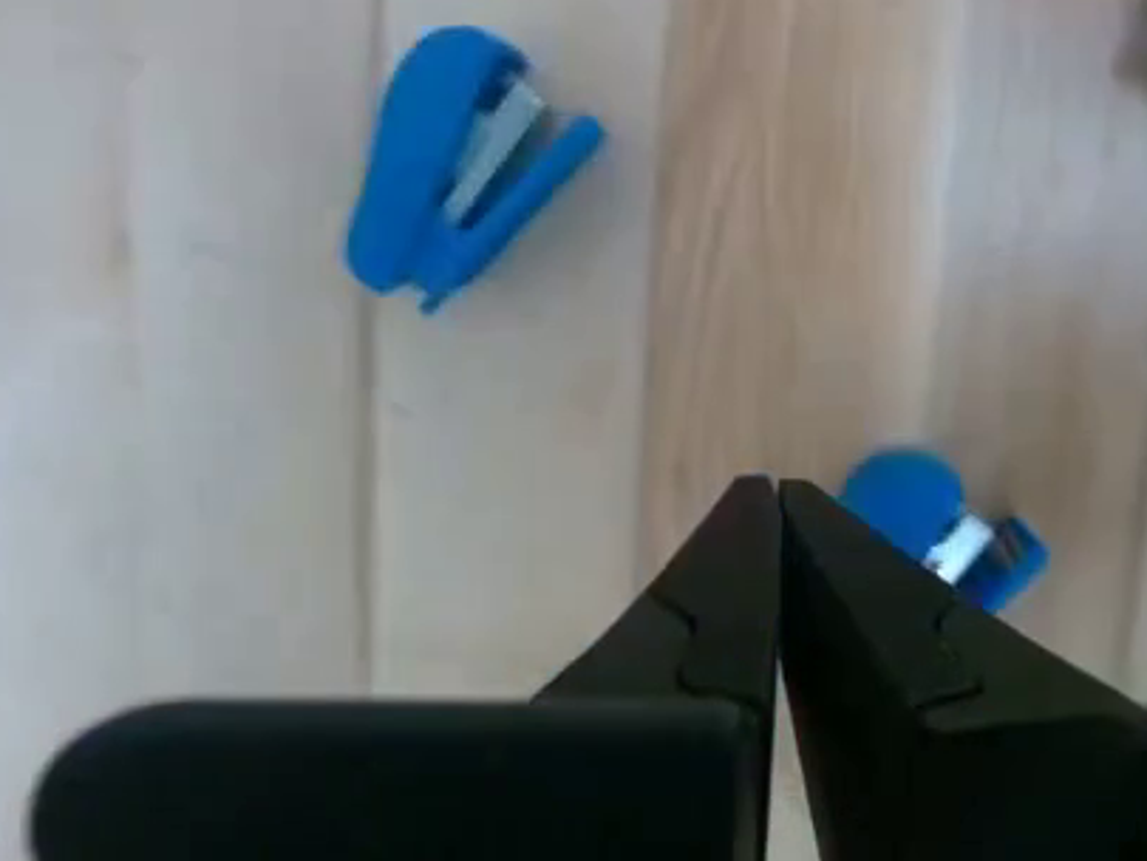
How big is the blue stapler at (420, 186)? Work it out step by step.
Actual size ≈ 3.5 cm
Endpoints: (349, 260), (522, 81)
Apparent size = √((522 − 349)² + (260 − 81)²) = 249 px
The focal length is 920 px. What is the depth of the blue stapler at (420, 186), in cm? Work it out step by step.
Distance from the camera = focal length × actual size ÷ apparent size = 920 × 3.5 ÷ 249 = 12.9 cm
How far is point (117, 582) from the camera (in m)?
0.160
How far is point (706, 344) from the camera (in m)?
0.142
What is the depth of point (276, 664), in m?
0.158
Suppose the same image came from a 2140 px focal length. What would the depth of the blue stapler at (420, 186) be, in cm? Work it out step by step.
Distance from the camera = focal length × actual size ÷ apparent size = 2140 × 3.5 ÷ 249 = 30.1 cm
